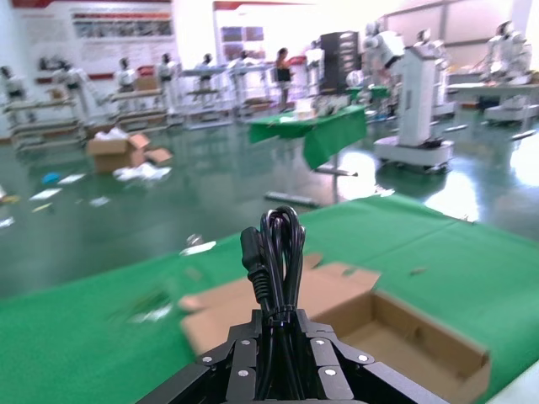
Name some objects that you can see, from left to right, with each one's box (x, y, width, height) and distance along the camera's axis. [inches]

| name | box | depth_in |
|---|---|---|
| green covered table | [0, 195, 539, 209] | 21.2 |
| brown cardboard box | [47, 88, 20, 13] | 244.8 |
| white mobile robot | [52, 61, 51, 62] | 251.2 |
| brown cardboard box | [87, 133, 62, 40] | 161.9 |
| brown cardboard box | [136, 77, 23, 14] | 268.6 |
| brown cardboard box | [145, 148, 28, 19] | 180.1 |
| white mobile robot | [156, 53, 26, 61] | 270.2 |
| open cardboard box | [180, 263, 310, 141] | 16.8 |
| white mobile robot | [227, 50, 32, 59] | 284.4 |
| green covered table | [249, 105, 118, 102] | 101.2 |
| black server rack | [321, 31, 39, 64] | 312.1 |
| white mobile robot | [370, 31, 83, 141] | 133.1 |
| white mobile robot | [482, 21, 57, 100] | 180.1 |

